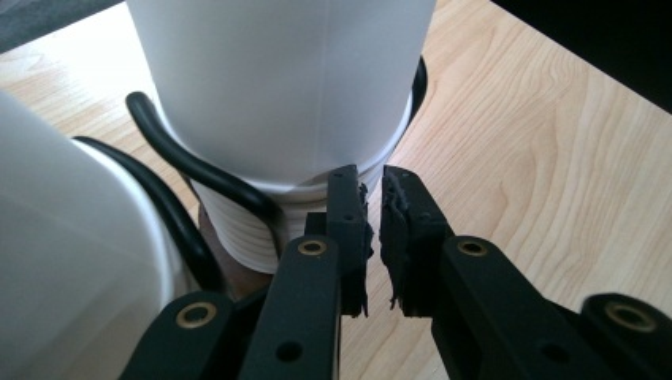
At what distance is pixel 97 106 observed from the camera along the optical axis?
252 mm

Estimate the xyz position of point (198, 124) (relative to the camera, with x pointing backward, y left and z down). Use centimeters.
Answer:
(-9.3, 3.7, -1.8)

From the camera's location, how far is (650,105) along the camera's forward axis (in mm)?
331

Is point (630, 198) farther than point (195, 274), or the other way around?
point (630, 198)

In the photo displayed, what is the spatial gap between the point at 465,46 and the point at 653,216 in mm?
215

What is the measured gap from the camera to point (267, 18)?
0.066 metres

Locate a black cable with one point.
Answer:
(178,162)

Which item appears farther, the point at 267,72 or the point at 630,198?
the point at 630,198

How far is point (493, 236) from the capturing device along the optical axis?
246mm

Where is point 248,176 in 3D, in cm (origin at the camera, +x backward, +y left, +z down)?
(-10.5, 2.7, -0.4)

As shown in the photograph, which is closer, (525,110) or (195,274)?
(195,274)

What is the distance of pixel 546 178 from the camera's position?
0.904 feet

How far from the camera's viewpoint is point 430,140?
0.277m

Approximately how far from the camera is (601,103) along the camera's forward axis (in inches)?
12.74

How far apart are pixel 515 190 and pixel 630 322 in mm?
230

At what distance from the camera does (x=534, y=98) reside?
31.5 centimetres

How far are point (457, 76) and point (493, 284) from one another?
0.294 m

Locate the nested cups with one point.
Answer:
(270,230)

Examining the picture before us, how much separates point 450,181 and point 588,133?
0.493ft
